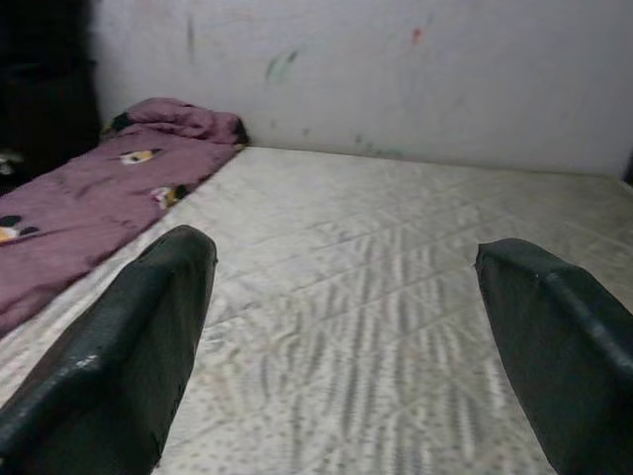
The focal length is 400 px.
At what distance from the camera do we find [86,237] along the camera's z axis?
0.86 metres

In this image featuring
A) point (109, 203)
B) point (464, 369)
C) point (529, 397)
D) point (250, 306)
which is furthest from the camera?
point (109, 203)

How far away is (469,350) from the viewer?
2.077 ft

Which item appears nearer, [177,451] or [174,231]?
[174,231]

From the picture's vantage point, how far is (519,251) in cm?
9.0

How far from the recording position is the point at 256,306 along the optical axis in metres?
0.71

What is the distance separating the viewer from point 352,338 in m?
0.64

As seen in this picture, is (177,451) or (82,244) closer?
(177,451)

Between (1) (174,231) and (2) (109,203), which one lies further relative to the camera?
(2) (109,203)

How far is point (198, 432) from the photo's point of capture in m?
0.50

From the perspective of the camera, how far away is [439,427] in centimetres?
51.3

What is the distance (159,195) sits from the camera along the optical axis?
1.01 m

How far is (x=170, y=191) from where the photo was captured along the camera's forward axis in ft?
3.42

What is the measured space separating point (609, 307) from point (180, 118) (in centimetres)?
147.8

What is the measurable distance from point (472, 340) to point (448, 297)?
0.364 feet

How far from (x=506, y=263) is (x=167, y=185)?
108.0cm

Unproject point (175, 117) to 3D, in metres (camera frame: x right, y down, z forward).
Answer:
(-0.494, -0.400, 1.389)

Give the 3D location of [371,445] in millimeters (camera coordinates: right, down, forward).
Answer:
(65, 260, 489)

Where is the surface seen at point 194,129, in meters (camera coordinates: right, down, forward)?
(-0.424, -0.355, 1.373)

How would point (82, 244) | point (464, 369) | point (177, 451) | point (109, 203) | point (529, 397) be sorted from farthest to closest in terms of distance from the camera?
point (109, 203) > point (82, 244) > point (464, 369) > point (177, 451) > point (529, 397)

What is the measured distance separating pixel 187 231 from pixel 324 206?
0.97m

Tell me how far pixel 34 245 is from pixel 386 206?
0.81 m

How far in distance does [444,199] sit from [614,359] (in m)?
1.11
